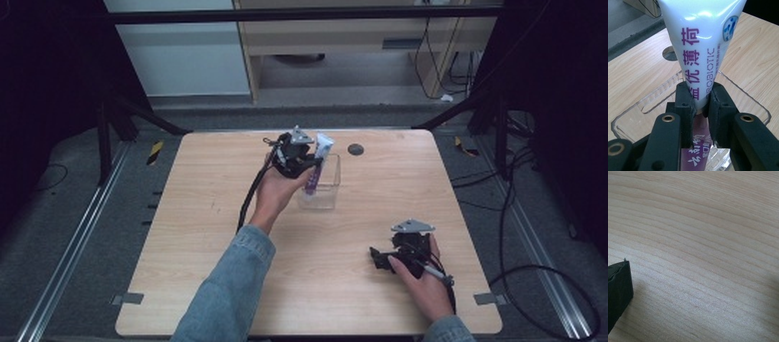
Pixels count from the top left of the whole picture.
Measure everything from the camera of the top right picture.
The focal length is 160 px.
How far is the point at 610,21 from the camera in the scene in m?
1.47

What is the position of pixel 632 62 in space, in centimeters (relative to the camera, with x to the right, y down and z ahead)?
(-13.0, -4.9, 32.0)

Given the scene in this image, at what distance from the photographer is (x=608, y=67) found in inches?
12.22

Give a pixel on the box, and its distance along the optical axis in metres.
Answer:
(649,103), 0.143 metres

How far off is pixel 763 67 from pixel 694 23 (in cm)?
28.7

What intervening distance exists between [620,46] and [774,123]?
131.1cm

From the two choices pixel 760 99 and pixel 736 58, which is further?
pixel 736 58

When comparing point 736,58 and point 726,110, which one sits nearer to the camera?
point 726,110

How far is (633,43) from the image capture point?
1283 millimetres

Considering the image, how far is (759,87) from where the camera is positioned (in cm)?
28.6

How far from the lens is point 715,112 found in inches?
3.28

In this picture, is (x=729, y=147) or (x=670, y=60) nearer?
(x=729, y=147)

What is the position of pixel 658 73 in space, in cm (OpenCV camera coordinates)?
(-6.9, -2.3, 30.2)

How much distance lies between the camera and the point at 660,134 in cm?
6.0

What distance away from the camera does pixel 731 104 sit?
80 millimetres

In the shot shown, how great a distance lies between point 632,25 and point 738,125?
1.60 meters

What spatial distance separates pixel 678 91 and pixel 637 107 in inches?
2.41

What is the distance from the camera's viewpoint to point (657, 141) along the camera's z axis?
0.06m
